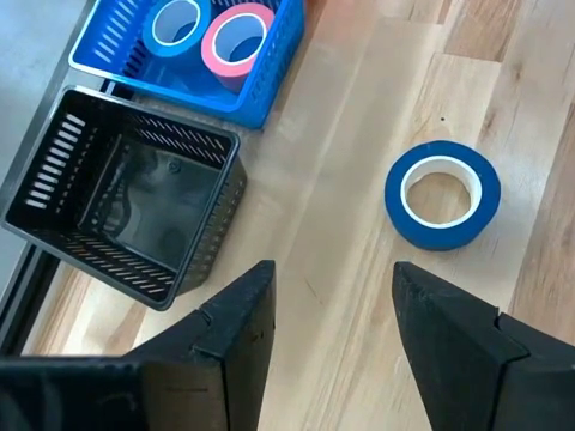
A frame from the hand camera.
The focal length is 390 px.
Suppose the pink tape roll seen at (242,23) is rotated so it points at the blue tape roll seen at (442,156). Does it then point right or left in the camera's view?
right

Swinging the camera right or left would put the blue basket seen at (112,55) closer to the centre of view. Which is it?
left

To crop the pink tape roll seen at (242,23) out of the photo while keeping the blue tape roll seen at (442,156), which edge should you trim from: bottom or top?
top

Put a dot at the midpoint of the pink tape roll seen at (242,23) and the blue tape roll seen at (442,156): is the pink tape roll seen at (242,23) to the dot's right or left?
left

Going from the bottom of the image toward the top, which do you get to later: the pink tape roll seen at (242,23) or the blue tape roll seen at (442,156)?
the pink tape roll

